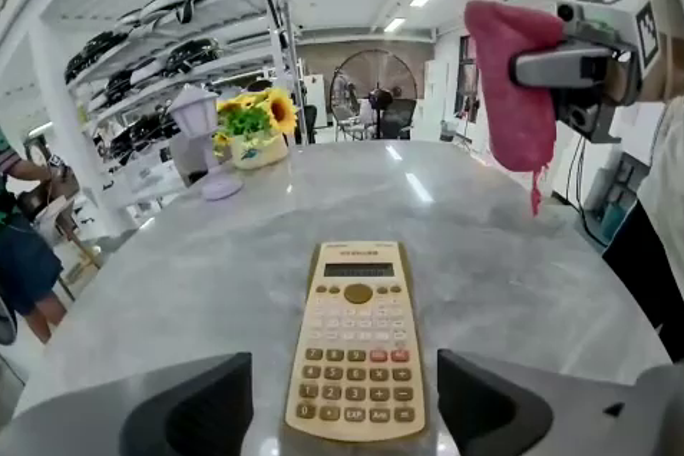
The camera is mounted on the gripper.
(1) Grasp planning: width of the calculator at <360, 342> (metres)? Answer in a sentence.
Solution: A gripper closing on the calculator at <360, 342> needs an opening of about 0.075 m.
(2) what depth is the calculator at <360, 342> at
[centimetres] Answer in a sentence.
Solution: From the viewpoint of this photo, the calculator at <360, 342> is 12.6 cm away.
